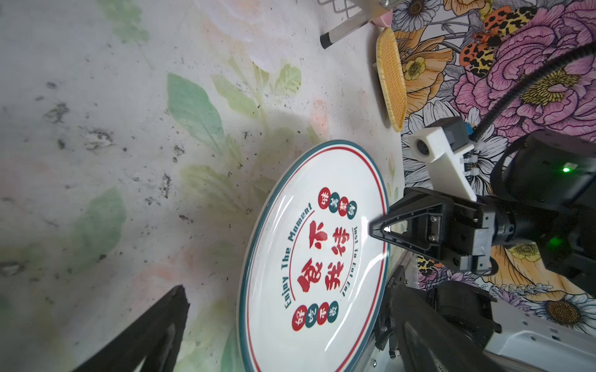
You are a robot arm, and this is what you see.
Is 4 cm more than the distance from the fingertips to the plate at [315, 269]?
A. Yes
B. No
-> B
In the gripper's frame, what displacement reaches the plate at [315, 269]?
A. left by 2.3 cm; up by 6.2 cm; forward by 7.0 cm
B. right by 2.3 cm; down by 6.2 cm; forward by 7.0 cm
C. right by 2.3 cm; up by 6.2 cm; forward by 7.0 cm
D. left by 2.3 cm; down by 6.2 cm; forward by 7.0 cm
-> B
